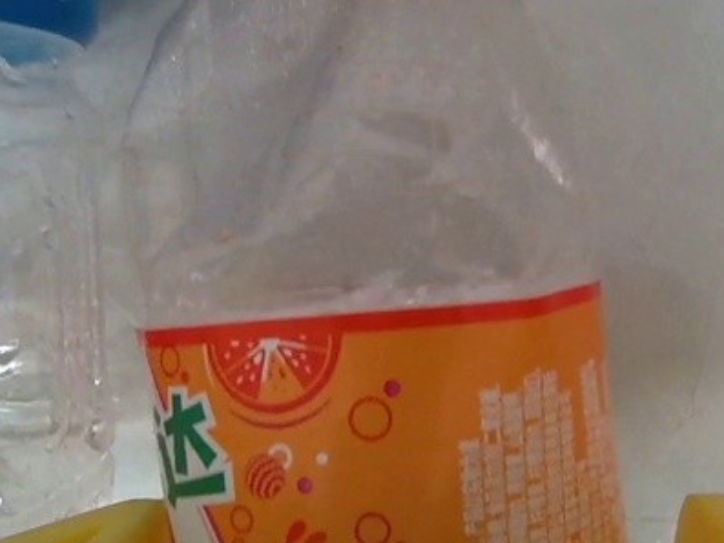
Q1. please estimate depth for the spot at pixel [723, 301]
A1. roughly 4.5 in

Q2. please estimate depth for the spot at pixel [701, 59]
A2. roughly 4.2 in

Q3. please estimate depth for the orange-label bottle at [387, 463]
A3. roughly 2.8 in

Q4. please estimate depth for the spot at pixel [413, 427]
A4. roughly 2.9 in

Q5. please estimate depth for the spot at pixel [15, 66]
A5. roughly 4.9 in

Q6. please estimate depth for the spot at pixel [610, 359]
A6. roughly 4.6 in

